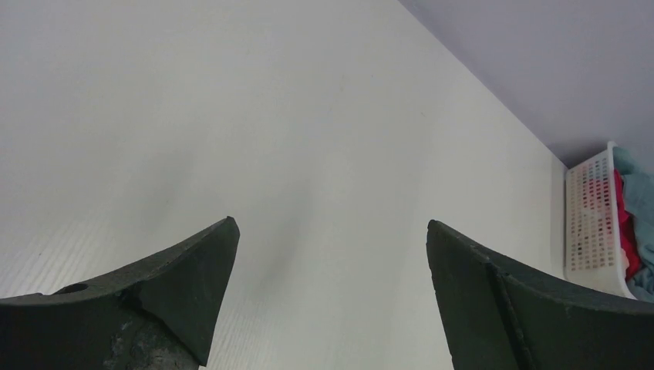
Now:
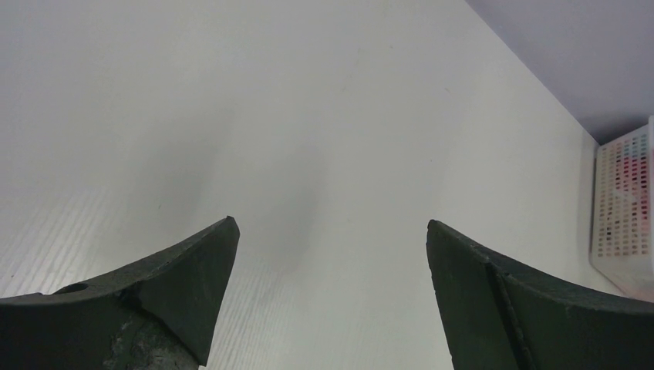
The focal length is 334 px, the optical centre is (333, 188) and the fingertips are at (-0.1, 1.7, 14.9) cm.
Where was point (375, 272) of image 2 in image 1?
[358, 276]
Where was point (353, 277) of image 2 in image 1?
[338, 280]
